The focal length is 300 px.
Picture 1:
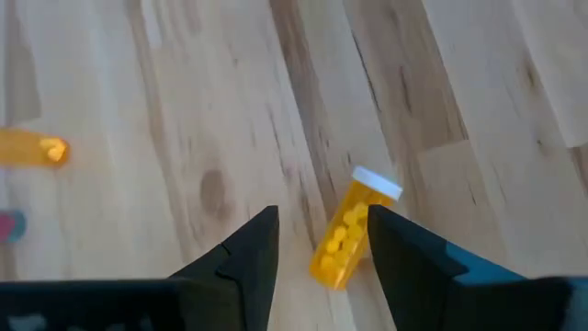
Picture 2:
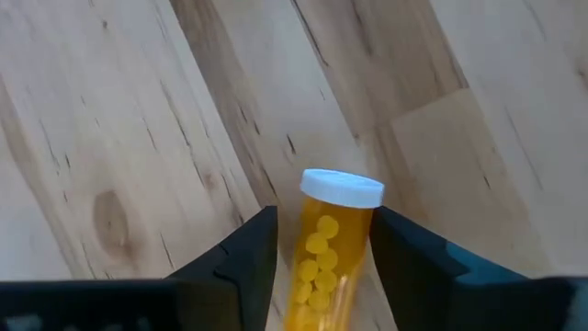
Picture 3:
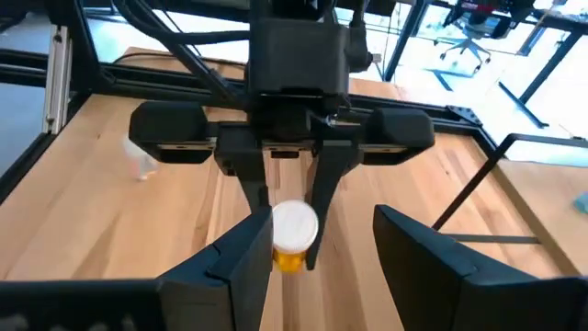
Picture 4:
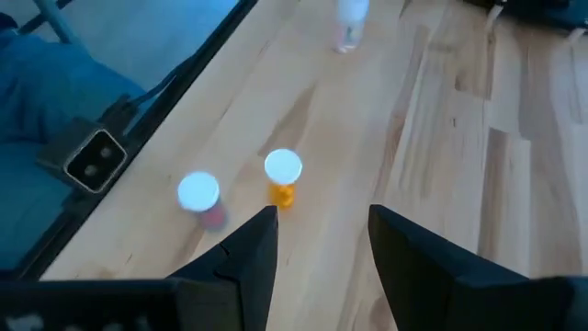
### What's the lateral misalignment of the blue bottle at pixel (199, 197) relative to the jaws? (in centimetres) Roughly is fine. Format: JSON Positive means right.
{"right_cm": -8}

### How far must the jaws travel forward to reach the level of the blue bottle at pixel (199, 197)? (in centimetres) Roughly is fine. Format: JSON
{"estimate_cm": 8}

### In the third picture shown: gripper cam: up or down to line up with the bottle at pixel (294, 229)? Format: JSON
{"estimate": "down"}

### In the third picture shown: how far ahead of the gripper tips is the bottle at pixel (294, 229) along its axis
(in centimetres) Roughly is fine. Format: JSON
{"estimate_cm": 3}

